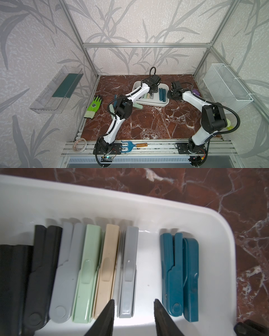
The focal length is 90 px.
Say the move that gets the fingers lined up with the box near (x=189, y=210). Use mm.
Shift it 82 millimetres right and 76 millimetres up.
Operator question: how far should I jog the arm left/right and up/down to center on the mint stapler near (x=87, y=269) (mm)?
I'd say 69 millimetres left and 2 millimetres up.
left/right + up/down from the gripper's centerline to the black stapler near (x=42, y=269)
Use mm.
Correction is 131 millimetres left and 5 millimetres up.
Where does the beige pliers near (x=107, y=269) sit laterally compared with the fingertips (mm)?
Something like 41 millimetres left.
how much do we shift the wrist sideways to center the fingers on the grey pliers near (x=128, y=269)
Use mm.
8 millimetres left.
